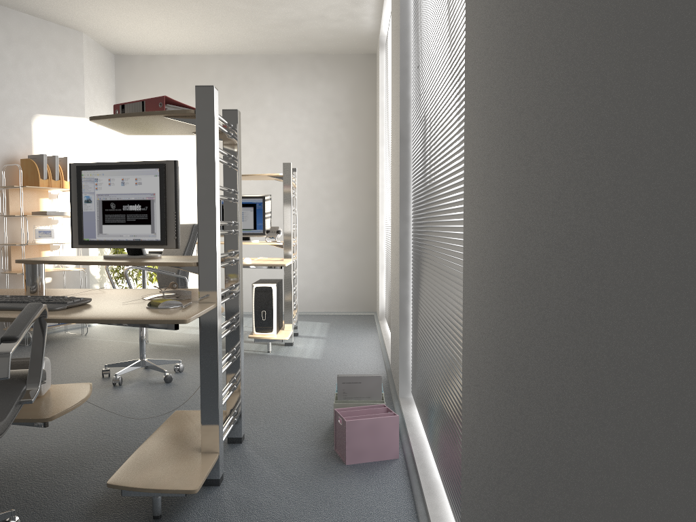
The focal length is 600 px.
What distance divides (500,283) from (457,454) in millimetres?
1023

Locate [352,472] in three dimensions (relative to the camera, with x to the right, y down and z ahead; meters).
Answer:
(0.02, 0.88, 2.52)

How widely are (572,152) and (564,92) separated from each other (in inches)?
3.2

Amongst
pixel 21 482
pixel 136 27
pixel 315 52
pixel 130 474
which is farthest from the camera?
pixel 315 52

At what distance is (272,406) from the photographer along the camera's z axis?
344 centimetres

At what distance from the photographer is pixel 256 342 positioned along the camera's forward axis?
5.33 meters

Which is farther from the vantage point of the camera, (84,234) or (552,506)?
(84,234)

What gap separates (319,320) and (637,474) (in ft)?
20.0

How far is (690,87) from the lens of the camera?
45 cm

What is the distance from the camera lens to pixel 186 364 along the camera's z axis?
4.49m

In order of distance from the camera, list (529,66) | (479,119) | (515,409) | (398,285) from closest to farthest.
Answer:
1. (529,66)
2. (515,409)
3. (479,119)
4. (398,285)

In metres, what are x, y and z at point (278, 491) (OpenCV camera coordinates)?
(-0.27, 0.90, 2.34)

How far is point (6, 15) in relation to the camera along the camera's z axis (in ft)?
17.7

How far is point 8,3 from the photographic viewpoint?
5305 mm

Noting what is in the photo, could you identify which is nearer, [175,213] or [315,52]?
[175,213]

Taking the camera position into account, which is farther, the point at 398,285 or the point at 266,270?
the point at 266,270

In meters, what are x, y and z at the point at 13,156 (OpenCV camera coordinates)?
(-3.04, -0.95, 5.48)

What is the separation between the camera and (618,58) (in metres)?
0.57

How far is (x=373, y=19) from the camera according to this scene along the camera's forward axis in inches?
226

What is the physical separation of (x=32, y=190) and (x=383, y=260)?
340cm

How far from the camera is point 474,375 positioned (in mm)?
1259

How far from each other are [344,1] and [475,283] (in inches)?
183

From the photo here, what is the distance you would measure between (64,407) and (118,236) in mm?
743
